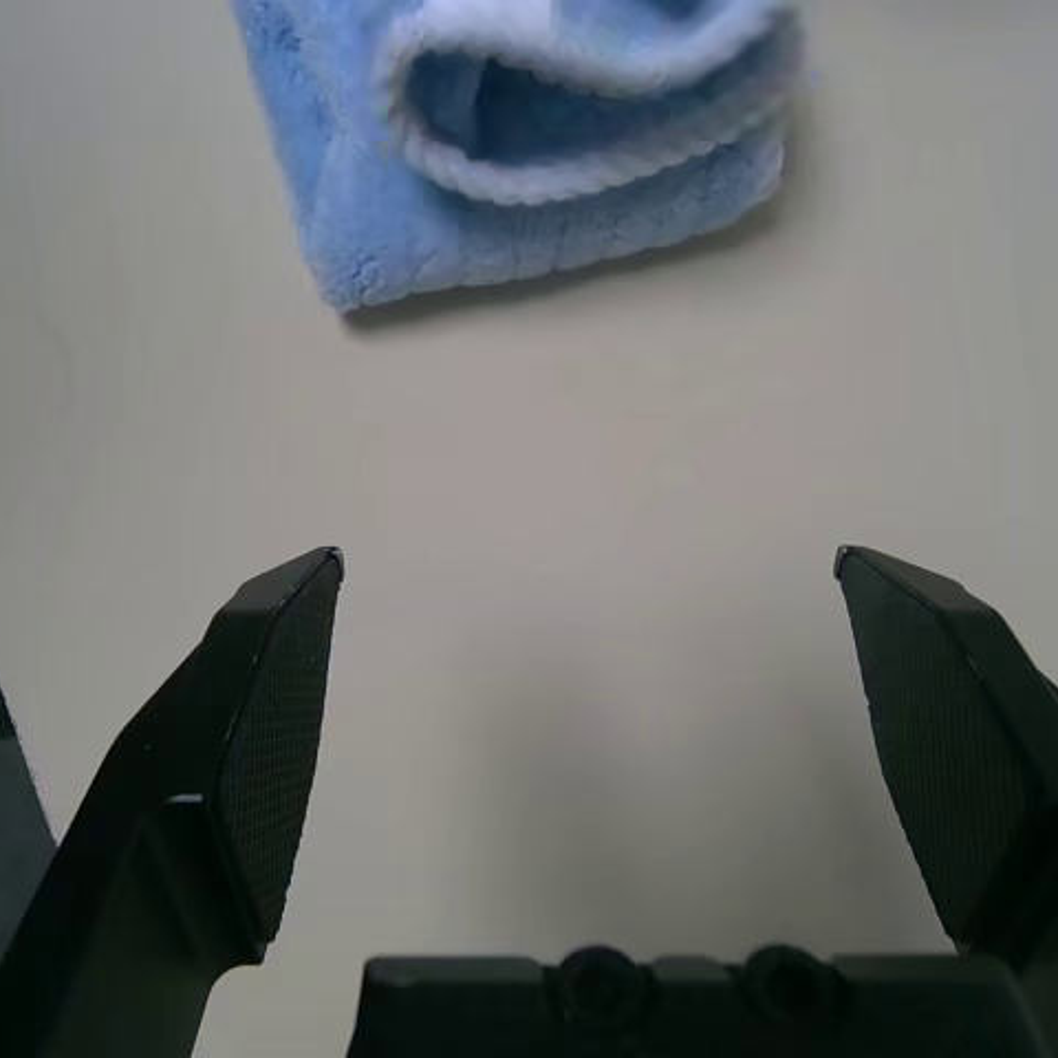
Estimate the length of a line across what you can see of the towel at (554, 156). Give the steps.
Real span ≈ 13.1 cm
Edges: (278, 156), (781, 156)
Span in pixels = 781 - 278 = 503 px
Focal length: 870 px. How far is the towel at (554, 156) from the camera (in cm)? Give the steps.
Distance from the camera = focal length · real span / span in pixels = 870 · 13.1 / 503 = 22.7 cm
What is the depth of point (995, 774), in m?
0.081
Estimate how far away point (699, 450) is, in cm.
23.0
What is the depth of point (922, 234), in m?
0.234
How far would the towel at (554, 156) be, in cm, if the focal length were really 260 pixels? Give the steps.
Distance from the camera = focal length · real span / span in pixels = 260 · 13.1 / 503 = 6.8 cm
